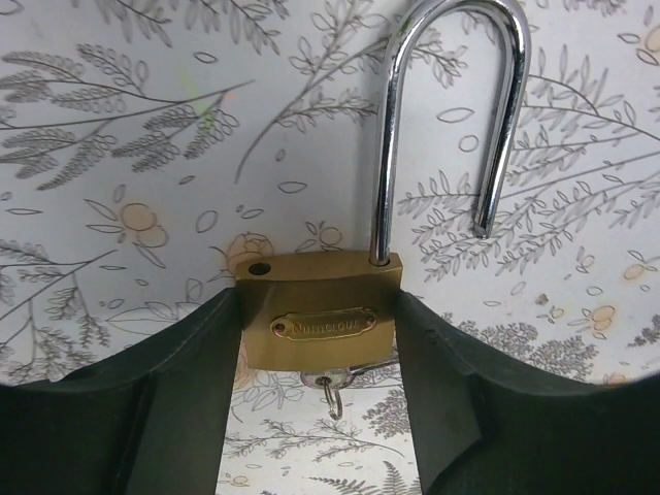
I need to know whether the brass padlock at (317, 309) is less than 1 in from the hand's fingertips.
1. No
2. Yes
2
